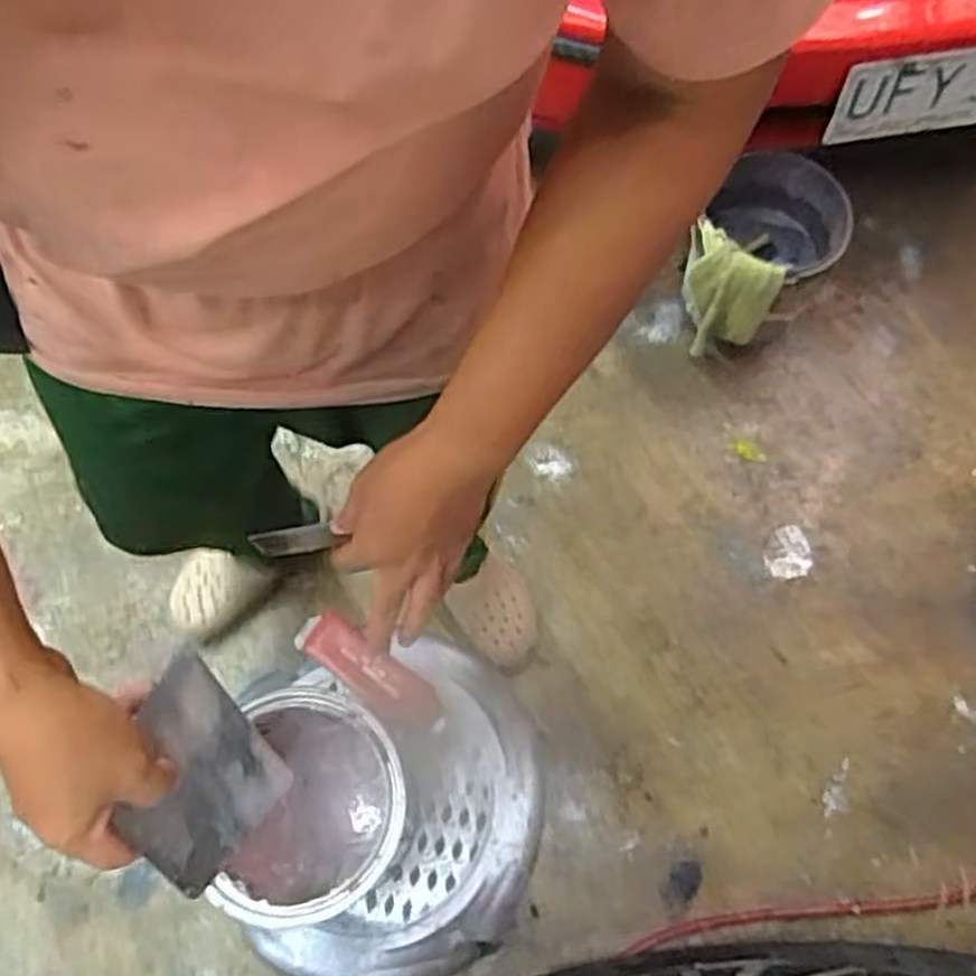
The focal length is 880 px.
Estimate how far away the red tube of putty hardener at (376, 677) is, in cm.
87.1
